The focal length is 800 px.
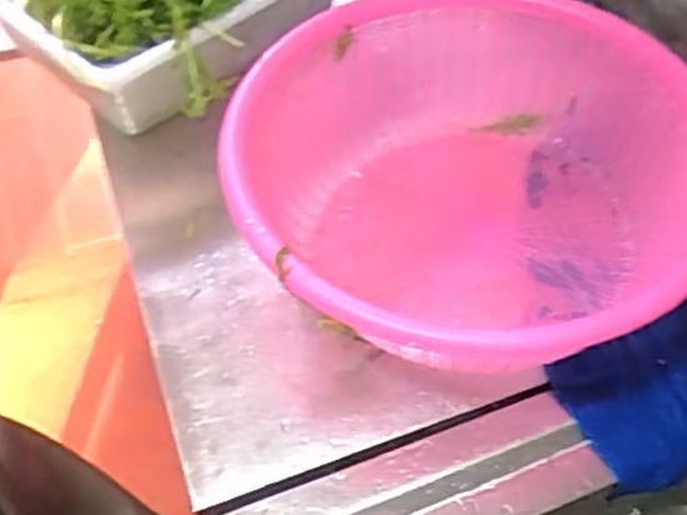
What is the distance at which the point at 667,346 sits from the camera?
64.0 cm

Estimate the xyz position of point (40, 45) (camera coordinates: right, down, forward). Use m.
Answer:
(-0.251, -0.178, 0.722)

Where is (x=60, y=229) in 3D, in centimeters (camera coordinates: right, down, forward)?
(-57.5, -5.6, 175.6)

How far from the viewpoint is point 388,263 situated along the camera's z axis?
0.661m

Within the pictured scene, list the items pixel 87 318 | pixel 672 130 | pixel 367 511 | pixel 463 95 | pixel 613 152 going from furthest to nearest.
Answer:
pixel 87 318, pixel 463 95, pixel 613 152, pixel 672 130, pixel 367 511

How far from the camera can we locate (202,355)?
2.046ft

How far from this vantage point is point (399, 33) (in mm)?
727

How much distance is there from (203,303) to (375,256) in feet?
0.464

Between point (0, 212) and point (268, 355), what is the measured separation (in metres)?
1.389

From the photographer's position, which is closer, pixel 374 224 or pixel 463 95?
pixel 374 224

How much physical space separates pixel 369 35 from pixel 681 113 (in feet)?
0.907

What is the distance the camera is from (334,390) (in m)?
0.607

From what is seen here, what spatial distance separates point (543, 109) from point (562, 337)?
32.1cm

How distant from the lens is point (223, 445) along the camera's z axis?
58.3 cm

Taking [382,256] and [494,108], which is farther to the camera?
[494,108]

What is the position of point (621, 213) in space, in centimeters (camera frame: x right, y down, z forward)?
(23.9, -3.8, 66.8)

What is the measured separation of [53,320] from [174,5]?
40.94 inches

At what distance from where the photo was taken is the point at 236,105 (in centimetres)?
58.8

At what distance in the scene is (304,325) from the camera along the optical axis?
63.6cm

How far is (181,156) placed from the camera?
772 mm

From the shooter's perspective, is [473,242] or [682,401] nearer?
[682,401]

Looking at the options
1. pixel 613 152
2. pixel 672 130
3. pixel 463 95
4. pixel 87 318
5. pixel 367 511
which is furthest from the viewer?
pixel 87 318

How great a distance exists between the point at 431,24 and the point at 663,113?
22.2cm
